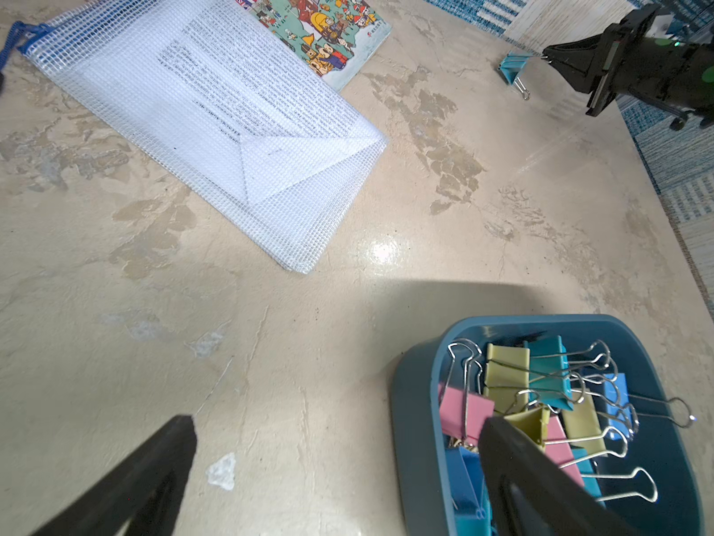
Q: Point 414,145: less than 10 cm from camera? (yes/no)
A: no
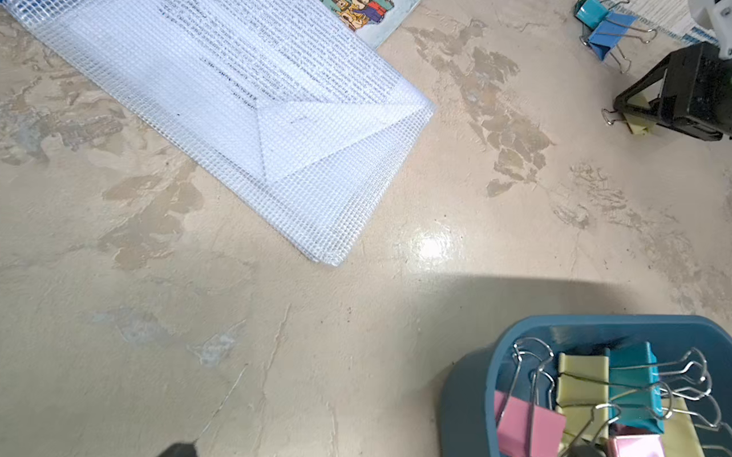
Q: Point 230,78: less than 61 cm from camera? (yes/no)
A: yes
